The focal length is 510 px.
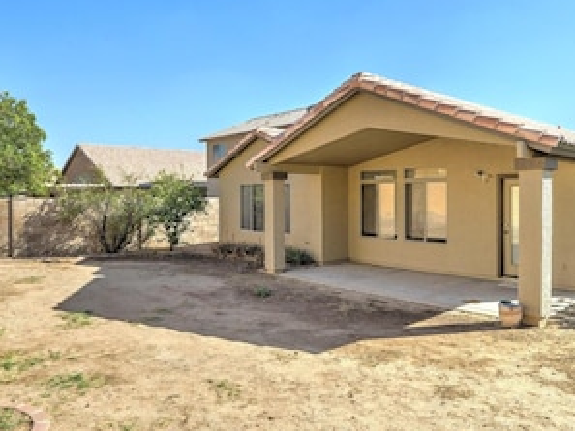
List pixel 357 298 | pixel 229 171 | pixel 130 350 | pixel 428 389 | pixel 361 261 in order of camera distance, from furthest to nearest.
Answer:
pixel 229 171 → pixel 361 261 → pixel 357 298 → pixel 130 350 → pixel 428 389

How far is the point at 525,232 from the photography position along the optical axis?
336 inches

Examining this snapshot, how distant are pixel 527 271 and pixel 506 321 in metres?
0.94

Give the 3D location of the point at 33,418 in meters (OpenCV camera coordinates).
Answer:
(-2.43, 1.95, 5.14)

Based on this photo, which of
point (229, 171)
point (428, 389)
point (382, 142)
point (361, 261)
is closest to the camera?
point (428, 389)

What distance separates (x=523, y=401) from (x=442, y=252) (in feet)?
26.2

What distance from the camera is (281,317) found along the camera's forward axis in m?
9.33

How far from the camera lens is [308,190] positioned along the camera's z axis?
15760 mm

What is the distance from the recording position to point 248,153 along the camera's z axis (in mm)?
17897

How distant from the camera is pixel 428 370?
252 inches

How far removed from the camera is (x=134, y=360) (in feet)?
22.8

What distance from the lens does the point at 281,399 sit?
558cm

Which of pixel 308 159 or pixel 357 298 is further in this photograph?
pixel 308 159

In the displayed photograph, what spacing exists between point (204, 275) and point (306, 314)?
536 cm

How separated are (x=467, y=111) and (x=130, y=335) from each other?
22.1 ft

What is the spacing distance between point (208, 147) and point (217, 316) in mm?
34188

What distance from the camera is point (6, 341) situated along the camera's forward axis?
26.3 ft

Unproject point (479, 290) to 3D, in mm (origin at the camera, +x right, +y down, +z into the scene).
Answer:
(4242, 1636, 11059)

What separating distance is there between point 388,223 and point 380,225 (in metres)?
0.29

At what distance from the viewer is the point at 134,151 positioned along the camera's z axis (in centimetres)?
4712

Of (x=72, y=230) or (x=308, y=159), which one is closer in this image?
(x=308, y=159)

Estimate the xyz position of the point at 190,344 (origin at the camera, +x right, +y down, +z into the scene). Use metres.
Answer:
(-1.40, 1.89, 7.68)

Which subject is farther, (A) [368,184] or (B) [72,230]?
(B) [72,230]
